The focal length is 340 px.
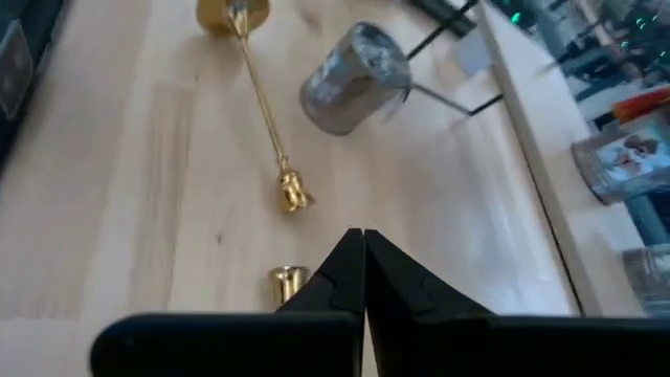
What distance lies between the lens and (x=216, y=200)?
26.5 centimetres

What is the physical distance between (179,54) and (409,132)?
0.293m

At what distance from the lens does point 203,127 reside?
0.285m

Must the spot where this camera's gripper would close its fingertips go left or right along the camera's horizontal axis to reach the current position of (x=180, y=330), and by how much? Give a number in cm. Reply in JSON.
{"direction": "left", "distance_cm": 2.6}

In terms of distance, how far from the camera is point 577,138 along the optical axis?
0.396 meters

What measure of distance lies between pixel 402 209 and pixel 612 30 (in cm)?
384.9

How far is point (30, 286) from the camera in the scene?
0.607ft

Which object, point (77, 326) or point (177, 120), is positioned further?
point (177, 120)

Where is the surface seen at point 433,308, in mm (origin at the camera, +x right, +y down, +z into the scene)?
(18, 22, 60)

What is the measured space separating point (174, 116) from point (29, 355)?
0.579 feet

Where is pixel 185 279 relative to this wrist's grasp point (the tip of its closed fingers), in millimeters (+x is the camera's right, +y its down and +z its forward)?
(-111, 44, 121)

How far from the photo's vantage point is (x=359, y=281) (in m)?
0.071

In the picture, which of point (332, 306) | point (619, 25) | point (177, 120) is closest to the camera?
point (332, 306)

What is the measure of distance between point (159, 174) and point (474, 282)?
0.365 metres

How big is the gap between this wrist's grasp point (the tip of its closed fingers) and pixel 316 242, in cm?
19.9

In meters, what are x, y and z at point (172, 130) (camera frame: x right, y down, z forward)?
(-0.127, -0.045, 0.267)

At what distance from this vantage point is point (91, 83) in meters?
0.247

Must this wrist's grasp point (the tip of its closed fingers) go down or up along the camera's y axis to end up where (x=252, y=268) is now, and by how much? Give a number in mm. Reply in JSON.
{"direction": "down", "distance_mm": 44}

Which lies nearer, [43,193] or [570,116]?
[43,193]

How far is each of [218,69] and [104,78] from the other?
95 millimetres

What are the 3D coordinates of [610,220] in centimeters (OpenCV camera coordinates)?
(28.4, 3.4, 34.5)

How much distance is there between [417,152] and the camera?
45.4 cm

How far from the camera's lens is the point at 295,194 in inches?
11.06

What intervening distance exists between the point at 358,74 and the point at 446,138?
0.255 meters

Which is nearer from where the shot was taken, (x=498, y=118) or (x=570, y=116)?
(x=570, y=116)

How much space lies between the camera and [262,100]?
30.6cm

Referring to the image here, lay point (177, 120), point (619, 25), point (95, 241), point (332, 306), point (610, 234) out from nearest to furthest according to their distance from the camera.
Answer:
point (332, 306) → point (95, 241) → point (177, 120) → point (610, 234) → point (619, 25)
